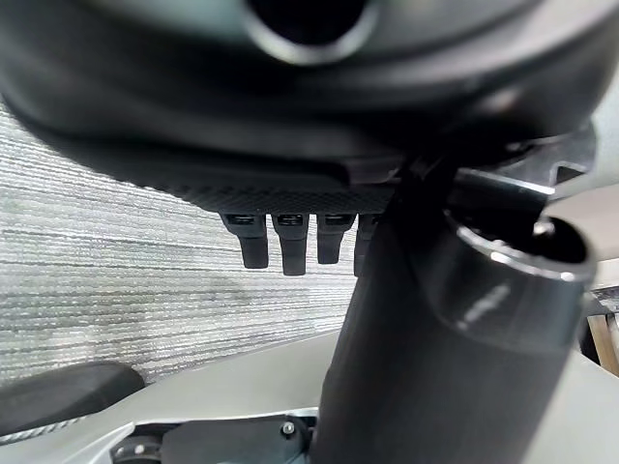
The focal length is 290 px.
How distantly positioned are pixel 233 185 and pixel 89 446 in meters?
0.136

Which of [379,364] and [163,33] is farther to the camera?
[379,364]

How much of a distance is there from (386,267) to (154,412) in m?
0.136

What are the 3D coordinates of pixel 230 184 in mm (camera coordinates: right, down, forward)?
(-21, -13, 66)

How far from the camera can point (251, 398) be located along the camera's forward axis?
0.400 feet

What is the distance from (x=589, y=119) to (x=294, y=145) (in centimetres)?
5.5

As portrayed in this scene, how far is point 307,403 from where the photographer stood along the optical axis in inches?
4.52

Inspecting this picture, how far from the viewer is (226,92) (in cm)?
4.4

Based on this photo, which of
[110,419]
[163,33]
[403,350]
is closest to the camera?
[163,33]

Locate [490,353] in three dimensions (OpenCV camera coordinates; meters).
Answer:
(0.029, 0.020, 0.051)

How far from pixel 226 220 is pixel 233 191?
4.6 cm

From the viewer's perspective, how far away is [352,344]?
7.0 centimetres

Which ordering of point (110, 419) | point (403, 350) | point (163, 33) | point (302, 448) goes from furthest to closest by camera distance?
point (110, 419)
point (302, 448)
point (403, 350)
point (163, 33)

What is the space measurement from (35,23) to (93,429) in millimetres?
170

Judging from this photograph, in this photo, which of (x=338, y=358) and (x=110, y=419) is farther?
(x=110, y=419)

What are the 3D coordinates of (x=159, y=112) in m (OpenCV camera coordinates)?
(-0.025, -0.020, 0.046)

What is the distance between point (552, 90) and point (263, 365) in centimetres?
16.6

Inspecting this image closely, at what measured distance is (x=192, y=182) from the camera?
0.063 meters

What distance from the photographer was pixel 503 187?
0.050 m

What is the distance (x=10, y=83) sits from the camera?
0.041m

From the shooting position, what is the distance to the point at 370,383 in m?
0.064

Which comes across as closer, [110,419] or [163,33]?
[163,33]

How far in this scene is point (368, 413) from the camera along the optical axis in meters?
0.064
